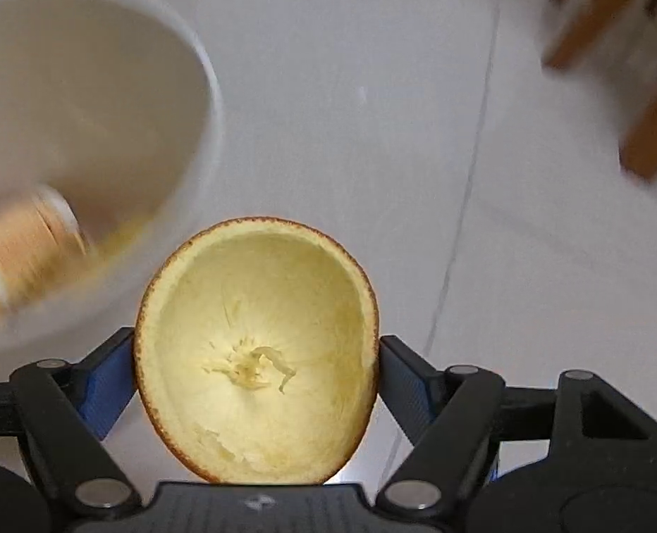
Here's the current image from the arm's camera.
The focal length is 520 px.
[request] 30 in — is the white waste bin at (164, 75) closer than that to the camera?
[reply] yes
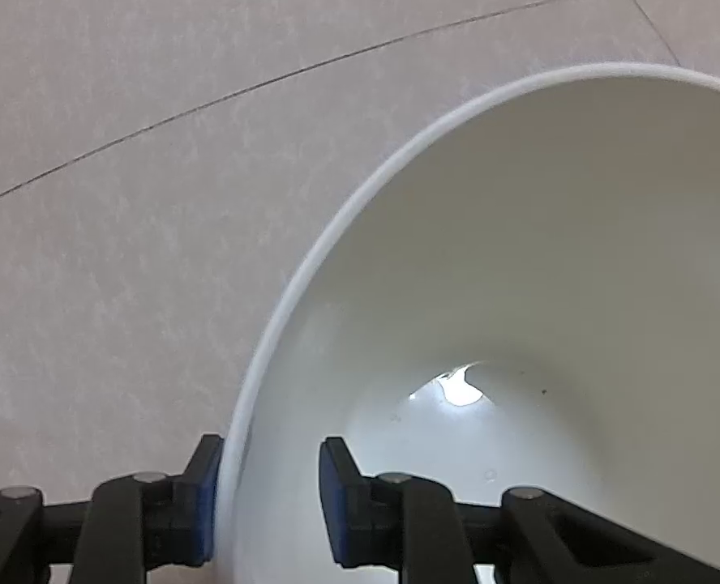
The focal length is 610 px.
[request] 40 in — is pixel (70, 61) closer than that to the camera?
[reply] yes
